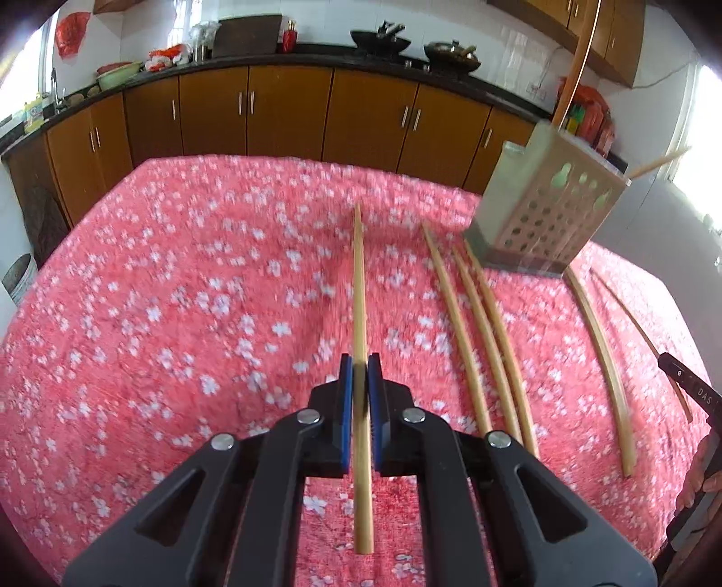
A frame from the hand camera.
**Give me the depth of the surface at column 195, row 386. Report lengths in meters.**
around 0.125 m

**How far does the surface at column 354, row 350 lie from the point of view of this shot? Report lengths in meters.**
around 0.132 m

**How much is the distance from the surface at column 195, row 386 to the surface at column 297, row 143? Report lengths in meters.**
around 1.305 m

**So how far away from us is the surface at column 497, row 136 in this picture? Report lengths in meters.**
around 1.113 m

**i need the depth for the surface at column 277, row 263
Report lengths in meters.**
around 0.196 m

